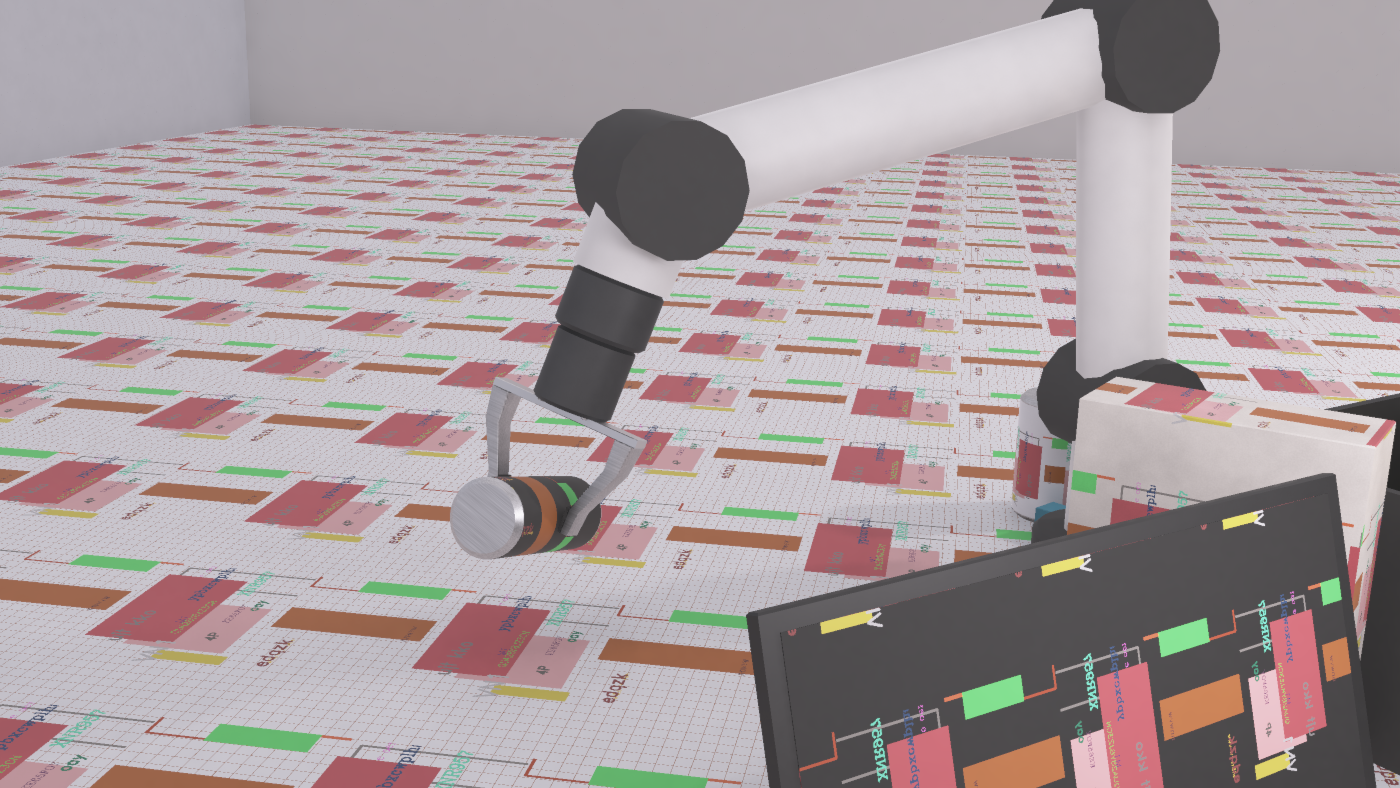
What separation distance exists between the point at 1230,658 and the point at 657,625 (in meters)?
0.480

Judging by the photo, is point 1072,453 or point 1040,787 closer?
point 1040,787

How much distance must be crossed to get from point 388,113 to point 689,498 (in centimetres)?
366.3

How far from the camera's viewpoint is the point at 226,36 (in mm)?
4648

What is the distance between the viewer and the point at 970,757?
24.11 inches

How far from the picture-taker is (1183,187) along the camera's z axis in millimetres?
3815

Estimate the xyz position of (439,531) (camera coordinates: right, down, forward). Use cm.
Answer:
(-22.0, 11.6, 126.6)

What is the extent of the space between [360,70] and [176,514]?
3.678m

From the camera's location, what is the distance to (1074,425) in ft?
3.832

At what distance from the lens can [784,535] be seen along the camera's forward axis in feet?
4.193

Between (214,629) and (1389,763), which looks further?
(214,629)

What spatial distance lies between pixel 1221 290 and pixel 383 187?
187.2cm

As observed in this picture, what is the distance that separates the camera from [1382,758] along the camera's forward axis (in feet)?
2.990

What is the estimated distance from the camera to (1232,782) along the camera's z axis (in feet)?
2.285

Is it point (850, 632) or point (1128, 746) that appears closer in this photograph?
point (850, 632)

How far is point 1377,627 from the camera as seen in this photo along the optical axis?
0.903 metres

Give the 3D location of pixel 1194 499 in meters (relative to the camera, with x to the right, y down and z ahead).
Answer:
(0.281, 0.060, 0.853)
